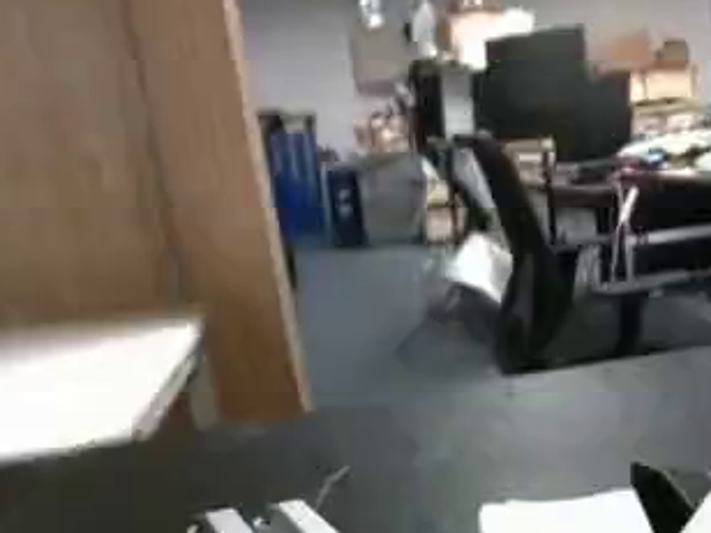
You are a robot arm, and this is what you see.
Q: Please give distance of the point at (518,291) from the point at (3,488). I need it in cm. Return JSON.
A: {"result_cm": 146.4}
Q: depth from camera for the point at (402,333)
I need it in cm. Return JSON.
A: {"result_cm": 400.3}
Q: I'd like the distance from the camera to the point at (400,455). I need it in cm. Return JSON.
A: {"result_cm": 55.5}
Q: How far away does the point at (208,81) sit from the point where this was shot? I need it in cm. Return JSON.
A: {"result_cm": 112.1}
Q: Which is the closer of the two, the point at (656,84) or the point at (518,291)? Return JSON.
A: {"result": "point at (518,291)"}
